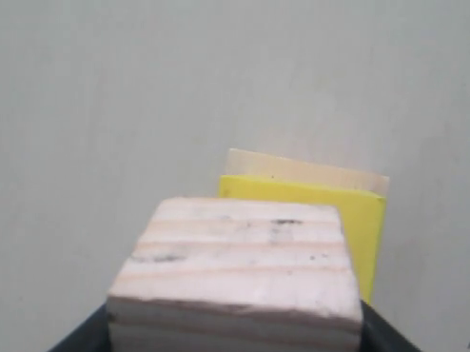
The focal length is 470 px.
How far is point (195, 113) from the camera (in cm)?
31.3
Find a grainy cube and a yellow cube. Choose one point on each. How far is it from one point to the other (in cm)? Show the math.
Grainy cube: at (238, 324), depth: about 8.3 cm
Yellow cube: at (357, 224), depth: about 16.5 cm
Offset across the image: about 4.5 cm
Depth offset = 16.5 - 8.3 = 8.2 cm
Total distance = sqrt(offset across the image^2 + depth offset^2) = sqrt(4.5^2 + 8.2^2) = 9.4 cm
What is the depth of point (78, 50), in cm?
32.5
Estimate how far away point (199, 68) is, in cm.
31.0
